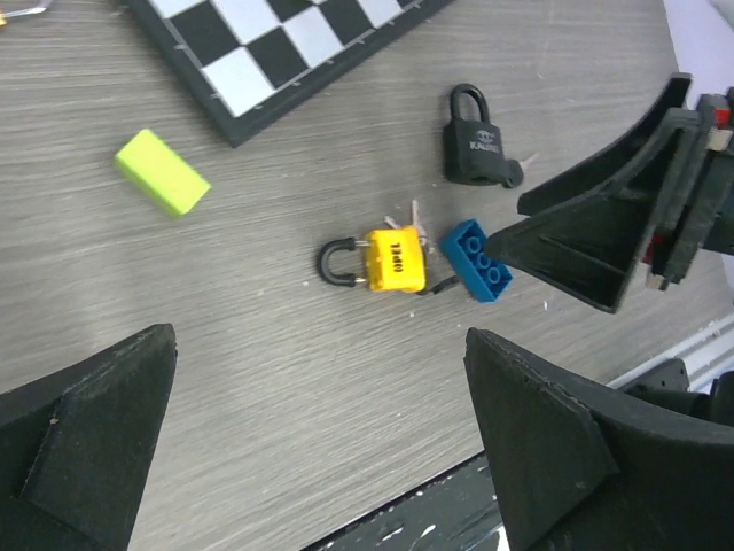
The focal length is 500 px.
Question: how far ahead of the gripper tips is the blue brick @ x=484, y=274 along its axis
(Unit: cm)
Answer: 18.3 cm

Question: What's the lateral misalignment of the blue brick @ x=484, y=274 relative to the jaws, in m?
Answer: 0.133 m to the right

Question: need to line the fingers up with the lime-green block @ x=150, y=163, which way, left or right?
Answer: left

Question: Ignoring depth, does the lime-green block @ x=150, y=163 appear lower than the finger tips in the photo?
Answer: no

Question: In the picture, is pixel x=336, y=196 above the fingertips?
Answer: yes

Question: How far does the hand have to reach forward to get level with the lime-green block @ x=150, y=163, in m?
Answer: 0.153 m

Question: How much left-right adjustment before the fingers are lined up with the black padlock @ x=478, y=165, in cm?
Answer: 13.0 cm to the right

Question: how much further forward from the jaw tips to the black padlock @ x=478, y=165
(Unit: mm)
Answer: 254 mm

